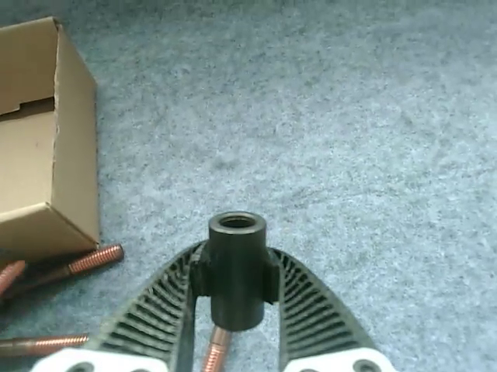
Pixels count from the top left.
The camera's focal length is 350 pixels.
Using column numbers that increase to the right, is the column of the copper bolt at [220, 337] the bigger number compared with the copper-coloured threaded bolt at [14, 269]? yes
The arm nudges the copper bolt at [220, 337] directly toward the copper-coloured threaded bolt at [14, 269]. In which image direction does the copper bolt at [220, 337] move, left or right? left
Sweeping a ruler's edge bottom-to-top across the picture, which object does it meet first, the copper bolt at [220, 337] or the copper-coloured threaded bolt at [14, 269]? the copper bolt
